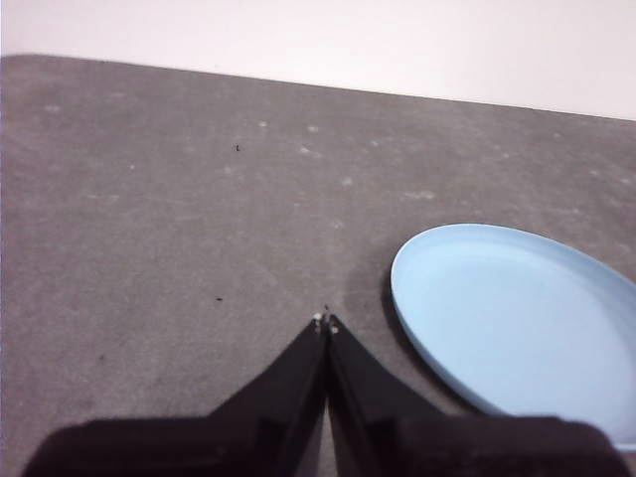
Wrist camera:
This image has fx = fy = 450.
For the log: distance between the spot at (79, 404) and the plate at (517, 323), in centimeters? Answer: 27.6 cm.
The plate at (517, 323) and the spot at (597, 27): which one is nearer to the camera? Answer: The plate at (517, 323).
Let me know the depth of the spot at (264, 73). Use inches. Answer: 27.9 in.
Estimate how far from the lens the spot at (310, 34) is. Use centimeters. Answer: 68.4 cm.
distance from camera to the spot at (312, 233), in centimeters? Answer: 38.2 cm.
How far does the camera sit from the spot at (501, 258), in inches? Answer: 15.0 in.
